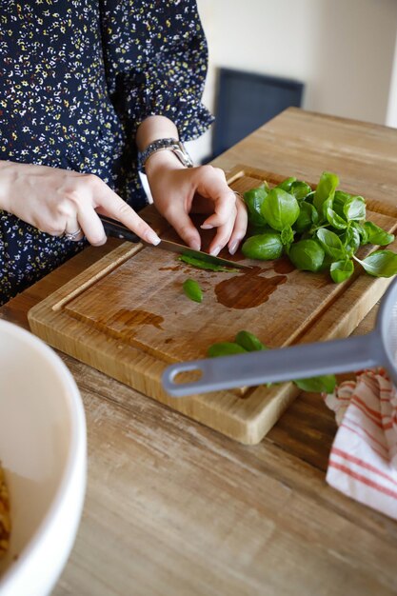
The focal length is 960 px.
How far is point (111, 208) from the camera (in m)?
1.01
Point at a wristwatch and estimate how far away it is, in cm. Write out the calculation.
Location: (165, 147)
Edges: (138, 153), (187, 151)
Span in pixels = √((187 - 138)² + (153 - 151)²) = 49 px
Actual span ≈ 5.9 cm
Distance = focal length × actual span / span in pixels = 960 × 5.9 / 49 = 115.6 cm
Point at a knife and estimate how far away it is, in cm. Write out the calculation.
Location: (167, 244)
Edges: (102, 223), (248, 268)
Span in pixels = √((248 - 102)² + (268 - 223)²) = 153 px
Actual span ≈ 16.7 cm
Distance = focal length × actual span / span in pixels = 960 × 16.7 / 153 = 104.8 cm
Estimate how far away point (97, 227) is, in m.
1.02
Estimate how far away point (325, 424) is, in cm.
87.4
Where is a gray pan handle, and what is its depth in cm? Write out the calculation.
Location: (277, 365)
Edges: (163, 382), (382, 347)
Span in pixels = √((382 - 163)² + (382 - 347)²) = 222 px
Actual span ≈ 17.8 cm
Distance = focal length × actual span / span in pixels = 960 × 17.8 / 222 = 77.0 cm
